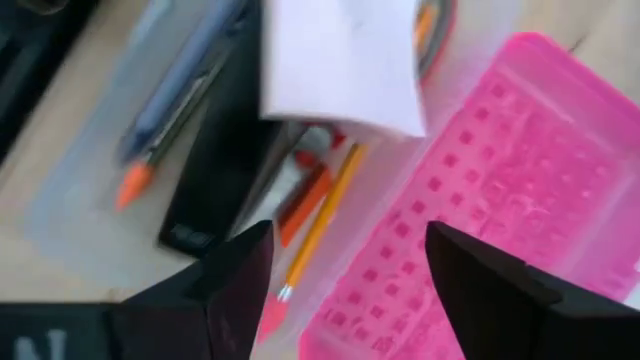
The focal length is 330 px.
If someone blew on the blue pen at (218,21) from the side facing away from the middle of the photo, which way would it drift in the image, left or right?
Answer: Right.
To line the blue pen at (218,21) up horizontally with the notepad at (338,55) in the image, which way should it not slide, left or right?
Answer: Left.
